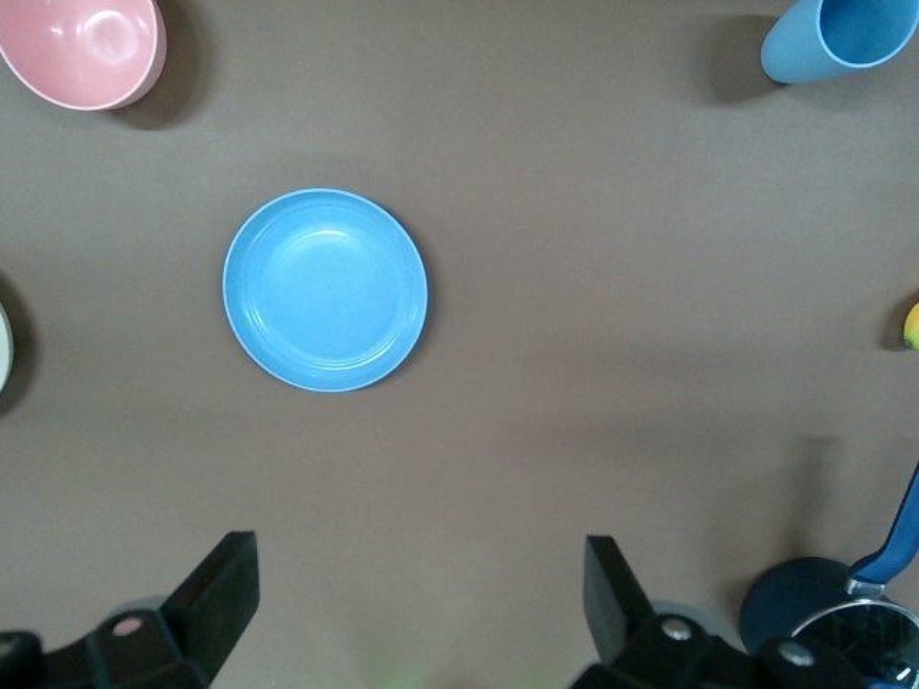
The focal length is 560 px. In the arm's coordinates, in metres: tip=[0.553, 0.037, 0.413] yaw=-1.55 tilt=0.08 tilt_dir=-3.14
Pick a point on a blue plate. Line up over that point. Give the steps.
Blue plate: pixel (323, 272)
Going straight down, the gripper lands at: (448, 327)
Offset right in the image ≈ -0.122 m
Offset up in the image ≈ 0.058 m
Image right, in the arm's axes = (cos(yaw), sin(yaw)) = (cos(-1.55), sin(-1.55)) = (0.021, -1.000)
Image up, in the arm's axes = (-sin(yaw), cos(yaw)) = (1.000, 0.021)
Move = offset right · image right + offset up · image up = -0.122 · (0.021, -1.000) + 0.058 · (1.000, 0.021) = (0.055, 0.123) m
Goal = tip + move = (0.553, 0.037) + (0.055, 0.123) = (0.608, 0.160) m
Distance to move = √(0.055² + 0.123²) = 0.135 m
Lined up already (within 0.02 m)? 0.135 ≥ 0.02, so no
